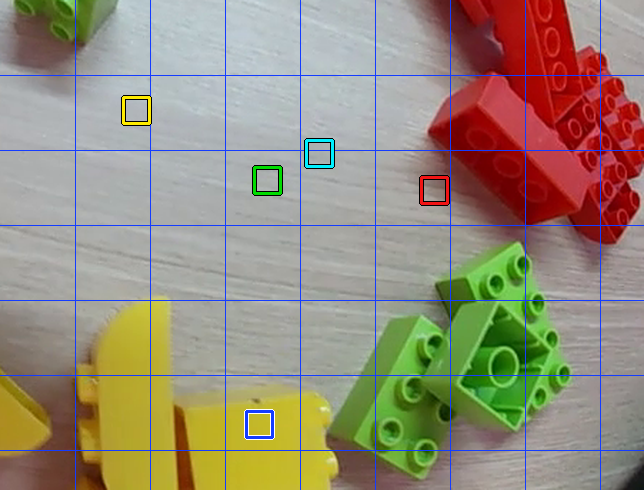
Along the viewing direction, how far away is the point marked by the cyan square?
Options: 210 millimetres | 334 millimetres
210 millimetres
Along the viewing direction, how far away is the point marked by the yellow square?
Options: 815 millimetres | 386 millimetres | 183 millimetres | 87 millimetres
183 millimetres
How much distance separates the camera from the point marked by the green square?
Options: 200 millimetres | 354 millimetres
200 millimetres
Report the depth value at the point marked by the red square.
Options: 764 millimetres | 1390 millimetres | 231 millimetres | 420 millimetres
231 millimetres
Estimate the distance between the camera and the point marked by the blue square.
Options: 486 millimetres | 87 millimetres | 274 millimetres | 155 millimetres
155 millimetres
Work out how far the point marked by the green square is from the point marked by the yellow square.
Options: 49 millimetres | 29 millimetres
49 millimetres
